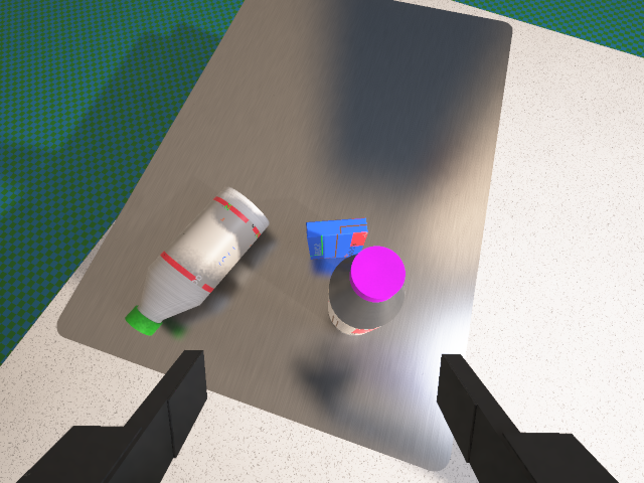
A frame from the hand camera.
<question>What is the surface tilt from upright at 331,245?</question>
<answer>0 deg</answer>
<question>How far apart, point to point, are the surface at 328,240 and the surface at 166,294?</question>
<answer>0.157 meters</answer>
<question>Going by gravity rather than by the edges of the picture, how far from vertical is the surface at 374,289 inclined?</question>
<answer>90 deg</answer>
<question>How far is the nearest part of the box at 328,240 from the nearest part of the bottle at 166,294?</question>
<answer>0.047 meters</answer>
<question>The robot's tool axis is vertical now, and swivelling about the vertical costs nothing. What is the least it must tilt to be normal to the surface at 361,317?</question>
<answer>67 deg</answer>
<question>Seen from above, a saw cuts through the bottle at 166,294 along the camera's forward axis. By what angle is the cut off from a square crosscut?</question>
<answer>53 deg</answer>
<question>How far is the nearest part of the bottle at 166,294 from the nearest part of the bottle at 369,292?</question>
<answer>0.099 meters</answer>
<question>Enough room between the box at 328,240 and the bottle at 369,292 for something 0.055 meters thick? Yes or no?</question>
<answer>No</answer>
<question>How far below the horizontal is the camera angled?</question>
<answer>70 deg</answer>
